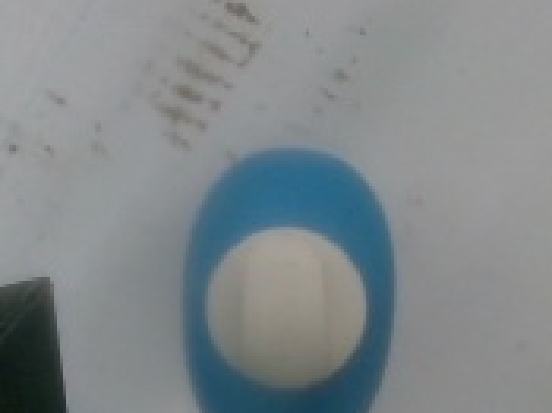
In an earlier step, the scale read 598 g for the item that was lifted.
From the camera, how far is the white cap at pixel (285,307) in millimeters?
130 mm
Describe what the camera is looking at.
A blue object with a white piece on it is in front of a pale grey surface. The surface has brown marks and specks near the top. A dark piece of something pokes in at the lower left.
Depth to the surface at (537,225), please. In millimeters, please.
321 mm
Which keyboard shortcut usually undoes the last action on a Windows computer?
Ctrl+Z
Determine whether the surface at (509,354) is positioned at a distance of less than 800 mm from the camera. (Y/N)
Y
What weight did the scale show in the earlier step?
The scale showed 598 g.
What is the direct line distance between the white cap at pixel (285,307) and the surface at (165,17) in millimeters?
230 mm
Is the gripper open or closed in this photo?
It can't be told from this photo, because no pair of fingers is clearly in view.
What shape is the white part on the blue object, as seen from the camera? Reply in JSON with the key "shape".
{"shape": "circle"}
